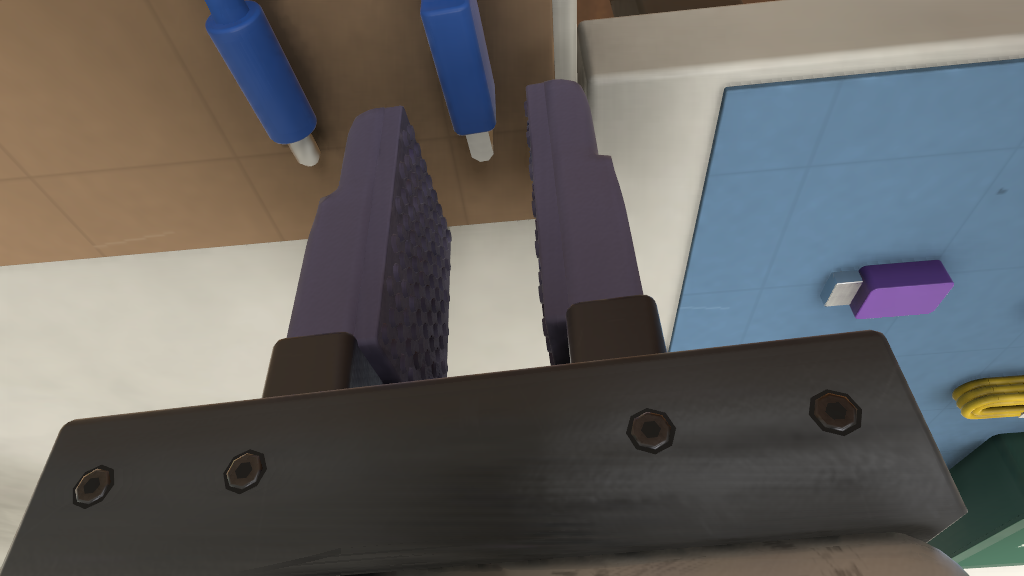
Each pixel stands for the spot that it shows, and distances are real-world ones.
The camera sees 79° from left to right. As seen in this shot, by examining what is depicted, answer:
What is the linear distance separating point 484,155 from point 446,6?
0.109 feet

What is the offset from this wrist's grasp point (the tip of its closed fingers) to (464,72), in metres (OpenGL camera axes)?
(-0.003, 0.014, 0.017)

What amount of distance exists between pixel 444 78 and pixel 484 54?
1.0 centimetres

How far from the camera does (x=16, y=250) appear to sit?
0.550 ft

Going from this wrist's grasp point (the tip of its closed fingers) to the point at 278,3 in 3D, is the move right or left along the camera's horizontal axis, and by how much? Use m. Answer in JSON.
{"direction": "left", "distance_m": 0.038}

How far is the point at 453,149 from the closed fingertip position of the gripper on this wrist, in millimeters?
20

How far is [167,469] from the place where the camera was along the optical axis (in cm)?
6.9

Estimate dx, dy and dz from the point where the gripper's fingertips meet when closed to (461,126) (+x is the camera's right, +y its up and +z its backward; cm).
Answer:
(-0.4, 0.7, 0.8)

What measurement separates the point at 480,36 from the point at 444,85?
0.011m

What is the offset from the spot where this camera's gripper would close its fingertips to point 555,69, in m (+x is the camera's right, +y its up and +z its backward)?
(0.015, 0.022, -0.004)

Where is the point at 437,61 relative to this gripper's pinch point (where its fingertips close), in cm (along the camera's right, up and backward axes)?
(-0.7, 1.6, 1.9)

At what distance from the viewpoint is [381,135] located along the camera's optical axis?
0.110 m

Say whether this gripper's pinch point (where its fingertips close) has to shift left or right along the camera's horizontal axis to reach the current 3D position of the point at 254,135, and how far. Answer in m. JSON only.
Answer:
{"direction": "left", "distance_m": 0.052}

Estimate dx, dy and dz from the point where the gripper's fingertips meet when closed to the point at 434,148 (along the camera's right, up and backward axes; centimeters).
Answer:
(-1.2, 0.8, -1.7)

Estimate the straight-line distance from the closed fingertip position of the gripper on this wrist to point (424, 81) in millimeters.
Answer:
23

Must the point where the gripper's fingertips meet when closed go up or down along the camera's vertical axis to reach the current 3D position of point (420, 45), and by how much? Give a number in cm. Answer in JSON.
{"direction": "up", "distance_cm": 2.4}

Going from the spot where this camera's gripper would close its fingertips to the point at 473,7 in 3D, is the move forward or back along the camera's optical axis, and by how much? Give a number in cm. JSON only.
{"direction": "back", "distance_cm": 2.0}

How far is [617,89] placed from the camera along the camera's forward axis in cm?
13.7

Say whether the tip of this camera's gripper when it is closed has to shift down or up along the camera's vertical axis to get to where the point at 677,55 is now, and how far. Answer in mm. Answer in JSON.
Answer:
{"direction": "up", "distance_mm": 27}

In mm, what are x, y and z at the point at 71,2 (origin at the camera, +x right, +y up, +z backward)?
(-81, 53, -115)
